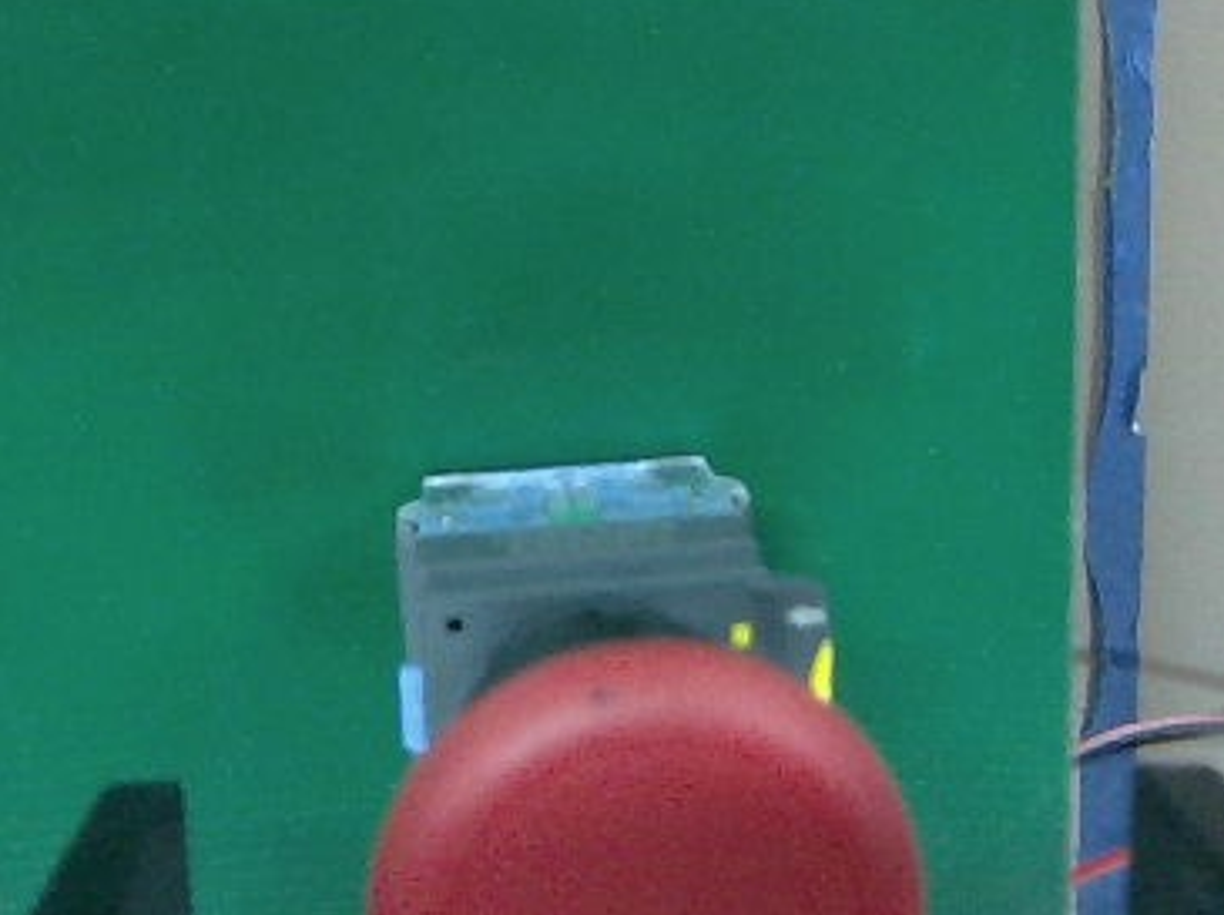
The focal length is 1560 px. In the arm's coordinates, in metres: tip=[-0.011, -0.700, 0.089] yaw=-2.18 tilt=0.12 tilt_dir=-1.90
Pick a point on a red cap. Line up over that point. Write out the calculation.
Red cap: at (648, 849)
Spot straight below the gripper: (648, 809)
Offset right in the picture ≈ -0.003 m
Offset up in the picture ≈ 0.003 m
Picture right, in the arm's axes = (cos(yaw), sin(yaw)) = (cos(-2.18), sin(-2.18)) = (-0.572, -0.820)
Picture up, in the arm's axes = (-sin(yaw), cos(yaw)) = (0.820, -0.572)
Move = offset right × picture right + offset up × picture up = -0.003 × (-0.572, -0.820) + 0.003 × (0.820, -0.572) = (0.004, 0.001) m
Goal = tip + move = (-0.011, -0.700) + (0.004, 0.001) = (-0.007, -0.699) m
Length of the move = √(0.004² + 0.001²) = 0.004 m
Lined up before the move (within 0.02 m)? 0.004 < 0.02, so yes
